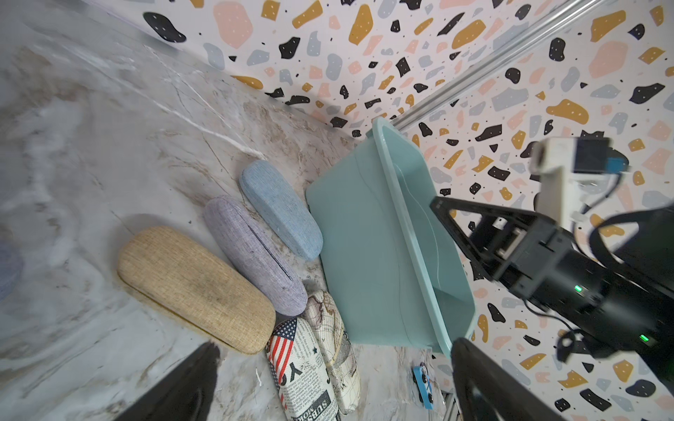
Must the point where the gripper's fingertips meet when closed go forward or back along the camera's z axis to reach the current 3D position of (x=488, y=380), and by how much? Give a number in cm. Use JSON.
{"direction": "back", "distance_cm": 2.3}

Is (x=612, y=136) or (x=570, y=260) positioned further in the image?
(x=612, y=136)

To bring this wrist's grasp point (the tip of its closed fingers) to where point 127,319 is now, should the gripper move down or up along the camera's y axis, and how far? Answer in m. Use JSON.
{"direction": "down", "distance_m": 0.028}

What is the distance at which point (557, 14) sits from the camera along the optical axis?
47.6 centimetres

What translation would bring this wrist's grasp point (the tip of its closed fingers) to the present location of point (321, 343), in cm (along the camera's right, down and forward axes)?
(-1.5, 10.3, 21.6)

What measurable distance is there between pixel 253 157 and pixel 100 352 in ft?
0.87

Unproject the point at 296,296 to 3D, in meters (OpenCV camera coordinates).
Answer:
(-0.042, 0.083, 0.268)

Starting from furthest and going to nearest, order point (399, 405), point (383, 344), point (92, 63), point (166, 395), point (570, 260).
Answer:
1. point (399, 405)
2. point (383, 344)
3. point (92, 63)
4. point (570, 260)
5. point (166, 395)

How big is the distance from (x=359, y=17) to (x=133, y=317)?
47.3 centimetres

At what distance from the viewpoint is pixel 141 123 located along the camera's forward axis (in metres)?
0.26

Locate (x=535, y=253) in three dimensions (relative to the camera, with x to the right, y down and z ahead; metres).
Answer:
(0.172, 0.027, 0.200)

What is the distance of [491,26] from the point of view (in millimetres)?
469

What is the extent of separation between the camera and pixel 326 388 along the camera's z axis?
28.9 centimetres

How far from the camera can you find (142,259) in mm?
194

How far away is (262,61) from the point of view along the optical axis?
0.40 meters

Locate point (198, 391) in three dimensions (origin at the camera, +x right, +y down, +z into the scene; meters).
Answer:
(-0.046, 0.055, 0.080)

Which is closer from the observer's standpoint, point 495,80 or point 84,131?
point 84,131

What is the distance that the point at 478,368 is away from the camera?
0.253ft

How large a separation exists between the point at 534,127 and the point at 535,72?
0.11m

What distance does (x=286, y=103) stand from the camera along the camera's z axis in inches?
19.84

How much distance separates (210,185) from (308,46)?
281 millimetres

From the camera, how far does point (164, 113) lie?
0.908ft

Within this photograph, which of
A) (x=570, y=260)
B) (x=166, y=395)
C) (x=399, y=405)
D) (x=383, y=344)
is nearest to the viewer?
(x=166, y=395)

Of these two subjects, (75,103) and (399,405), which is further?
(399,405)

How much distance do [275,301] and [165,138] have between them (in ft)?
0.70

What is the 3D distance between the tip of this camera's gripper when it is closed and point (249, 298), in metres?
0.18

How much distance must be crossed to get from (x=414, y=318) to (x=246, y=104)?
38.8 centimetres
